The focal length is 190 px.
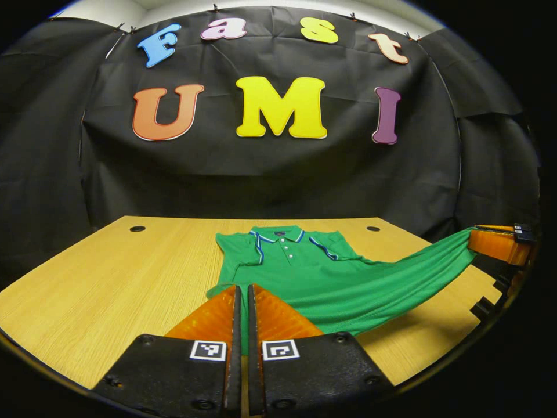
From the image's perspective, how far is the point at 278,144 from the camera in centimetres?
67.4

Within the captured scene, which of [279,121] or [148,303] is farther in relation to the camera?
[279,121]

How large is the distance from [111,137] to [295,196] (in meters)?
0.862

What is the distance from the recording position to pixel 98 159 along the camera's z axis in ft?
1.717

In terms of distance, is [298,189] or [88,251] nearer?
[88,251]

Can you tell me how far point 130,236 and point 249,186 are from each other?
472mm

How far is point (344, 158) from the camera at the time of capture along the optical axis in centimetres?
71.9

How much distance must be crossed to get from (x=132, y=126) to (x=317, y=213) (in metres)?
0.893

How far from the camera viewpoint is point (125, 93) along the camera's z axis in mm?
466

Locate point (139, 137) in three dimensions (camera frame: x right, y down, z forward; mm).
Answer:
(-544, -342, 545)

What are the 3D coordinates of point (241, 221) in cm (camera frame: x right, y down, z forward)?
(-13.8, 5.4, 68.8)

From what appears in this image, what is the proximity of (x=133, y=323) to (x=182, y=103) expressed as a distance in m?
0.810

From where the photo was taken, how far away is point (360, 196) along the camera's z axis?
0.781 m

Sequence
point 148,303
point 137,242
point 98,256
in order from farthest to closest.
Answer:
1. point 137,242
2. point 98,256
3. point 148,303

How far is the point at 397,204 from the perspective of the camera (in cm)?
77.3

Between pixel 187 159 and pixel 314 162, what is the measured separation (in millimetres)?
490

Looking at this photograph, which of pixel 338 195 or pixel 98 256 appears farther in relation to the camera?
pixel 338 195

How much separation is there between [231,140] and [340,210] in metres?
0.549

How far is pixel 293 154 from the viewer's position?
682 mm

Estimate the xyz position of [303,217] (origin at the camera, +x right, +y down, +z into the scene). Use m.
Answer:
(0.102, 0.041, 0.756)

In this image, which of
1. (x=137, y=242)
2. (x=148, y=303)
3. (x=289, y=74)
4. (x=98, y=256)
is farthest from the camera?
(x=289, y=74)

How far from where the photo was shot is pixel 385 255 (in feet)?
1.416

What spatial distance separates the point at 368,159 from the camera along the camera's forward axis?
737mm
